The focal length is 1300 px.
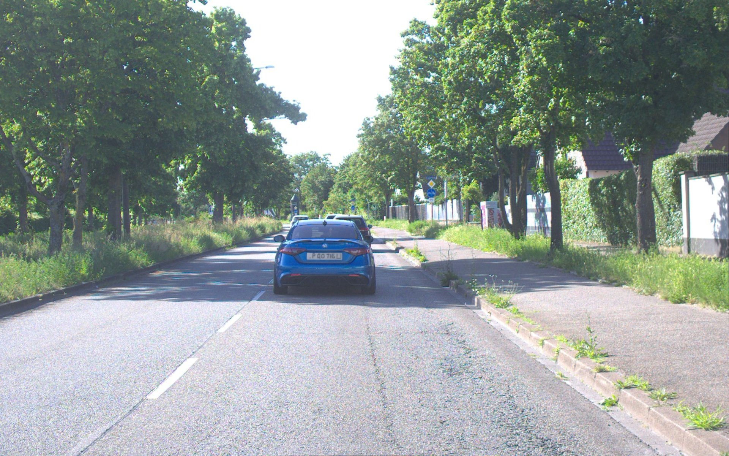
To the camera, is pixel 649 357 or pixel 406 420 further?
pixel 649 357

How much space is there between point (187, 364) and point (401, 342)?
3.37m

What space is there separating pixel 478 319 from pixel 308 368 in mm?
6897

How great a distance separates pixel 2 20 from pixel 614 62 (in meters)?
13.9

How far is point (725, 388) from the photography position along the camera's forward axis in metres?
10.3

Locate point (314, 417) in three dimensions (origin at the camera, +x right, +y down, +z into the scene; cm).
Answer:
(-38, 152, 1026)

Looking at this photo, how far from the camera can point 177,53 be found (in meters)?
32.6

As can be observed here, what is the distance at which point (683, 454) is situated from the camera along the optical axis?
856cm

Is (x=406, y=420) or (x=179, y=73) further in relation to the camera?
(x=179, y=73)

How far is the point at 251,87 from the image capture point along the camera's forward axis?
7774cm

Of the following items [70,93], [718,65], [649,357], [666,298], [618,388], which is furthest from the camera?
[70,93]

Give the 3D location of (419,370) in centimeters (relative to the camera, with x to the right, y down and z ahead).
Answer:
(58, 148, 1325)

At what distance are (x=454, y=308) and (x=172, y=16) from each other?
11886mm

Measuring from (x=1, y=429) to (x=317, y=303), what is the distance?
1369 cm

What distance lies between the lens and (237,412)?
34.0ft

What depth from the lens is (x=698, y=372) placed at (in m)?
11.4

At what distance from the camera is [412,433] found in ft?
31.1

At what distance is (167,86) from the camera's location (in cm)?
3184

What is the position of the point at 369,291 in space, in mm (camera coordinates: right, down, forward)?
(129, 1184, 22930)

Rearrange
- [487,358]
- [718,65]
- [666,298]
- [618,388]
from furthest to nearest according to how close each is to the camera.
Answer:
1. [718,65]
2. [666,298]
3. [487,358]
4. [618,388]

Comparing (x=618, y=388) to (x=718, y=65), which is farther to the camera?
(x=718, y=65)

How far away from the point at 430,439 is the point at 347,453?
3.04ft

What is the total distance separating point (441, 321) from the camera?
19439 millimetres
